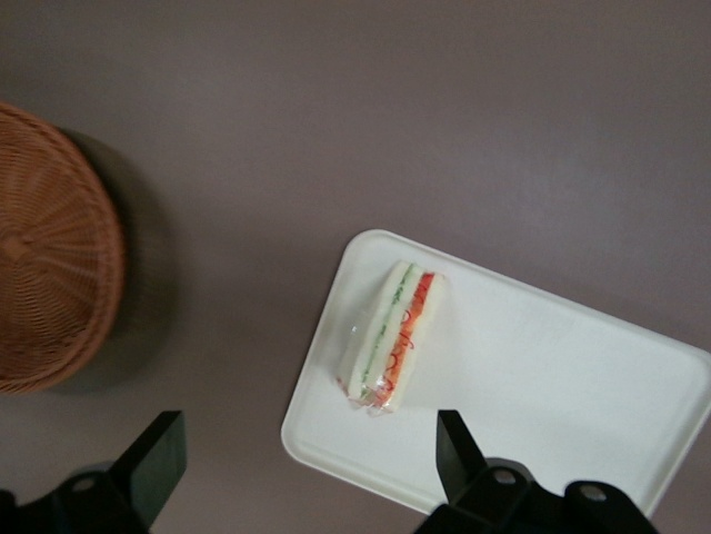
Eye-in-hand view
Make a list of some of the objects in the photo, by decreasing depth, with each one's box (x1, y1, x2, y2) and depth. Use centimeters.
- brown wicker basket: [0, 102, 124, 393]; 45.3 cm
- white rectangular tray: [282, 230, 711, 515]; 42.1 cm
- wrapped sandwich: [338, 261, 445, 412]; 36.6 cm

